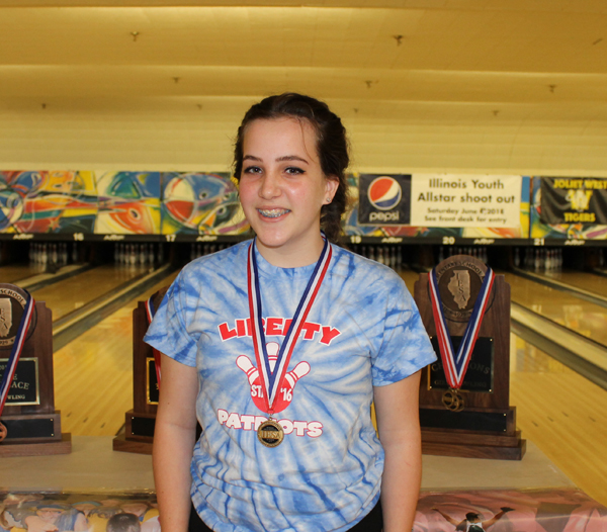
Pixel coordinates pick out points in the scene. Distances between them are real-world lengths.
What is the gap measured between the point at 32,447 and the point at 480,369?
4.44 feet

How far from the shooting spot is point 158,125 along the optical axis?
8.00 m

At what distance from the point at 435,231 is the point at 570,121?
7.04 feet

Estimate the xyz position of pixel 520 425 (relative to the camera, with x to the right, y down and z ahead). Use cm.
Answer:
(95, 70, 287)

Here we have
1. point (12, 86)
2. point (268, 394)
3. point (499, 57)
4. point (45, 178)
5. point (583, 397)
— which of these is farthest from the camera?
point (45, 178)

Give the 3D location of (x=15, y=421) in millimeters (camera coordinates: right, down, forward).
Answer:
(-847, 457, 1919)

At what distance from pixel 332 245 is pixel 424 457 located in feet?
3.35

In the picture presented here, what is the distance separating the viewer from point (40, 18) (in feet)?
14.3

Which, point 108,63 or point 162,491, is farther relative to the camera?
point 108,63

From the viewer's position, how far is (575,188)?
25.7ft

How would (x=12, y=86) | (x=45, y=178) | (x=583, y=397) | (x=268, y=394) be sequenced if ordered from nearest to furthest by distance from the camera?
(x=268, y=394), (x=583, y=397), (x=12, y=86), (x=45, y=178)

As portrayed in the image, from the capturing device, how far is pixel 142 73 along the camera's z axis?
19.6 feet

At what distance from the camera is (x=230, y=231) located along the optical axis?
305 inches

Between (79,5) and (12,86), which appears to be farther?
(12,86)

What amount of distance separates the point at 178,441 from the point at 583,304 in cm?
539

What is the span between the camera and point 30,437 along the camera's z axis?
6.32 ft

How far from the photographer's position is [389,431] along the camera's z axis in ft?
3.54

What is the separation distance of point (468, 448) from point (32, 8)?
3.82m

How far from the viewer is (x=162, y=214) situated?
774 cm

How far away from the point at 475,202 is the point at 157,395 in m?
6.41

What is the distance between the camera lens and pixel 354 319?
104cm

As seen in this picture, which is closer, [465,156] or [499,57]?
[499,57]

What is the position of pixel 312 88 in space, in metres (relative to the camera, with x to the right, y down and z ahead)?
(0.09, -1.79, 6.57)
